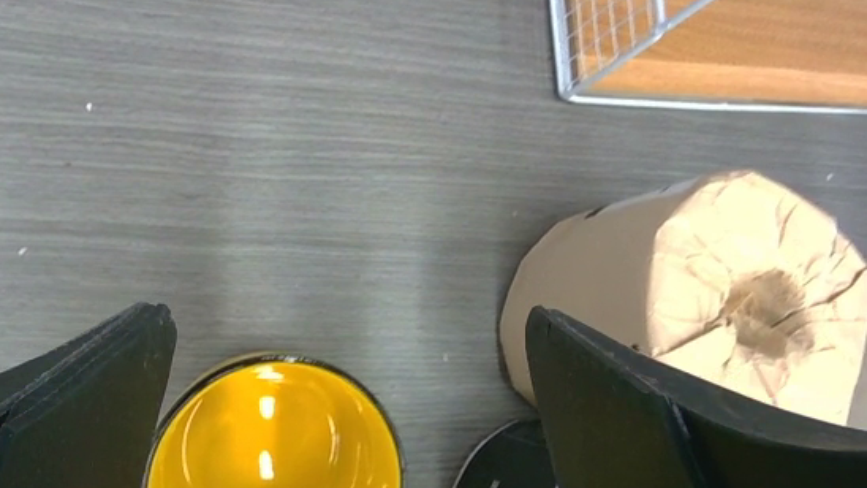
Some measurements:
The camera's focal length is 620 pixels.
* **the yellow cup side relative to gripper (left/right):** Left
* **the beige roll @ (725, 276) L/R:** Right
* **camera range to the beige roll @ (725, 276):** 22.1cm
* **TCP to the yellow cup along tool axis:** 1.6cm
